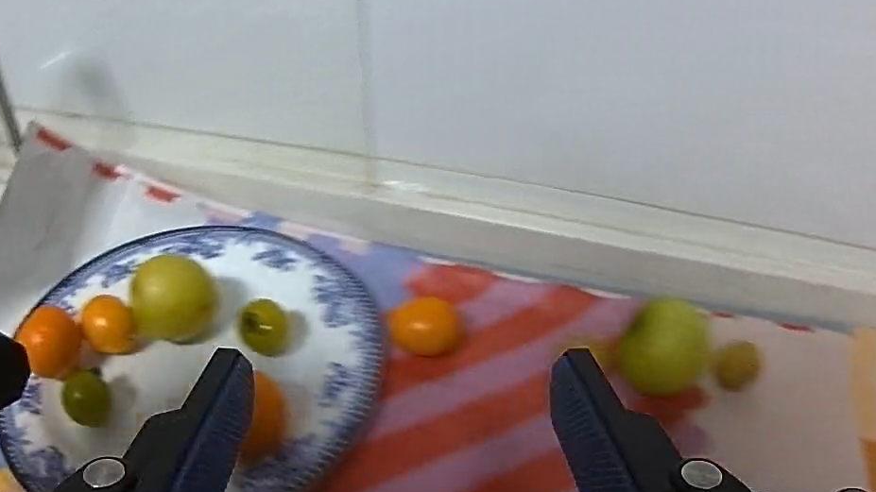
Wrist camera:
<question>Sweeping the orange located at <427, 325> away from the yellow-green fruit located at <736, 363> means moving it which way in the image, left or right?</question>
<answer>left</answer>
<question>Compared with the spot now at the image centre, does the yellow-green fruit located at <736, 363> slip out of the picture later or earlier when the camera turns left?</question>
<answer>earlier</answer>
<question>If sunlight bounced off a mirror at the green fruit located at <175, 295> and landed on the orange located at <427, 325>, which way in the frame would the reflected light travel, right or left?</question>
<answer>right</answer>
